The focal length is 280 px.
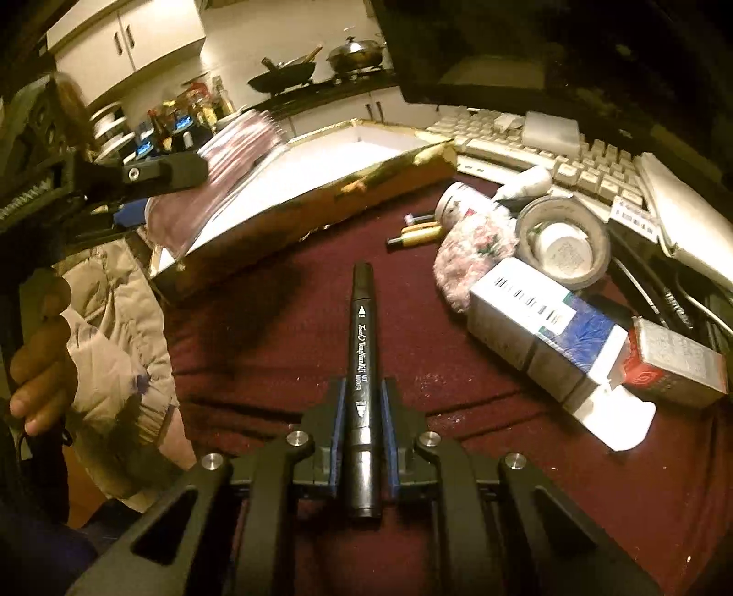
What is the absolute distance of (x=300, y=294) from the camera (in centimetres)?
20.0

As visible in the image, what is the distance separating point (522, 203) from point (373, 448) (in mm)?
227

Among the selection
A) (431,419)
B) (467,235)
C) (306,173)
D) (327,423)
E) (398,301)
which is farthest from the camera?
(306,173)

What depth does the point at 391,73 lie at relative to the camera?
1156mm

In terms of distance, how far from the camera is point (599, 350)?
89 millimetres

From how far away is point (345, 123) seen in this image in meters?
0.381

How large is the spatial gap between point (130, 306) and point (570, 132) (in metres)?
0.597

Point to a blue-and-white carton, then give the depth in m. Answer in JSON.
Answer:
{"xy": [544, 330], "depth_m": 0.104}

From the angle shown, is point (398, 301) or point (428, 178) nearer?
point (398, 301)

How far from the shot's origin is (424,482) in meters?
0.066

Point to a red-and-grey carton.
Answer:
(677, 366)

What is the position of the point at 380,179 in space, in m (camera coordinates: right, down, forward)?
(0.015, -0.118, 0.234)

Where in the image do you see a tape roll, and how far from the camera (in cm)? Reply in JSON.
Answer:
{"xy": [563, 242], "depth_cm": 12.4}

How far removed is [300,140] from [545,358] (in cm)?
42.5

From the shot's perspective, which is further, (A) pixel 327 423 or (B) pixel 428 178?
(B) pixel 428 178

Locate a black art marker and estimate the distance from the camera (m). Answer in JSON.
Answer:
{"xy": [361, 330], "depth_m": 0.145}

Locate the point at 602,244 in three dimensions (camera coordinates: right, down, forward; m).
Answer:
(0.135, -0.038, 0.114)

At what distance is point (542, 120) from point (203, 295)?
1.385 ft

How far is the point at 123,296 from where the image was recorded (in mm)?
283

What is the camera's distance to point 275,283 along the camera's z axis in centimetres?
21.5

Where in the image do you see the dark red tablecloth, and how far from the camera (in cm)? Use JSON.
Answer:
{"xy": [284, 348], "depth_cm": 17.2}

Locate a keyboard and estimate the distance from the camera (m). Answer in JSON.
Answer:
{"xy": [526, 142], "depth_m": 0.235}

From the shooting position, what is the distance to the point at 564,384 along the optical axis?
0.102 metres
